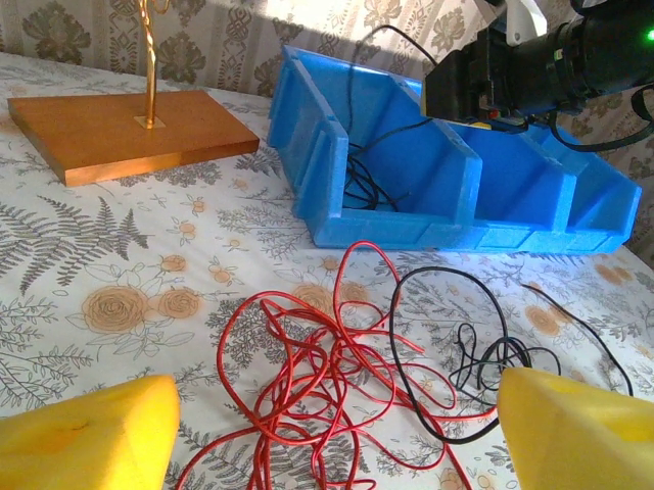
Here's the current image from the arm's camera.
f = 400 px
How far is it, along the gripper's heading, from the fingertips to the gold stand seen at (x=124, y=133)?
Approximately 0.328 m.

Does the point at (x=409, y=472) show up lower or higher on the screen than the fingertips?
Lower.

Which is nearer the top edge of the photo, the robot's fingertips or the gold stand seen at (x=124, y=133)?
The gold stand seen at (x=124, y=133).

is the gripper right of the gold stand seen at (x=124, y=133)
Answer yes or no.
yes

